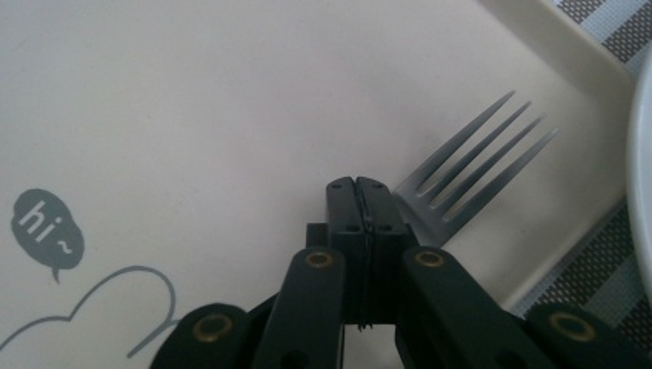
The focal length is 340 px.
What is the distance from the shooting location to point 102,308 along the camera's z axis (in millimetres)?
108

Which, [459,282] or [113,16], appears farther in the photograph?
[113,16]

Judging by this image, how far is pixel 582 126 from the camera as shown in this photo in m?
0.12

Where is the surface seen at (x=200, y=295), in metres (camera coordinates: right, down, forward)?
(-0.041, 0.037, 0.109)

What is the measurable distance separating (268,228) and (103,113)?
0.07 metres

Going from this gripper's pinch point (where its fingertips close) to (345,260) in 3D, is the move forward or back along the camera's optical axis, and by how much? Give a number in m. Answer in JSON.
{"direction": "back", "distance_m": 0.042}

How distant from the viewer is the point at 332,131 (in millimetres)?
121

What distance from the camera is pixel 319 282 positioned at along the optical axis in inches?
2.51

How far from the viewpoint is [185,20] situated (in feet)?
0.43

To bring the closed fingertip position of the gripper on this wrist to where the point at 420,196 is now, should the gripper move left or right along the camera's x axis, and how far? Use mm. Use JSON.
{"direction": "right", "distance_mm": 22}

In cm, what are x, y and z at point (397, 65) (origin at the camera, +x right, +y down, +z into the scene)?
(2.7, -4.5, 12.6)

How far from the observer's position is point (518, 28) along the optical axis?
0.411ft

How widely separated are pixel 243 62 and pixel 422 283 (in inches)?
4.08

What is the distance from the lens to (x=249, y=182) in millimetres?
117

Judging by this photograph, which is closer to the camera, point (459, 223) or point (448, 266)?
point (448, 266)

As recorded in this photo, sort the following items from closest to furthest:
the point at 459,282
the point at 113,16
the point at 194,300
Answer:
the point at 459,282
the point at 194,300
the point at 113,16

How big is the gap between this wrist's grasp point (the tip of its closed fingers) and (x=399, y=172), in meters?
0.02

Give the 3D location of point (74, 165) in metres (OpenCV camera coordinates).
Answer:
(-0.089, -0.007, 0.118)

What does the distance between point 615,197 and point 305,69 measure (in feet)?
0.38

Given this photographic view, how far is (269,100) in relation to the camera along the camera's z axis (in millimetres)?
123

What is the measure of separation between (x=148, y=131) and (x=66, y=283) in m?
0.06

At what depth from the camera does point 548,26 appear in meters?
0.12

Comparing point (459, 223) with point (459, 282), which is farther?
point (459, 223)

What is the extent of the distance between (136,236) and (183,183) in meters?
0.02

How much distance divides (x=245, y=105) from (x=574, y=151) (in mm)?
119

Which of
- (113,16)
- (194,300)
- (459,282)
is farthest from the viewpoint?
(113,16)

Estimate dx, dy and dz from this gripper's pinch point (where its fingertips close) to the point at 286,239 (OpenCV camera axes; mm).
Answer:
(-22, 12, 1)
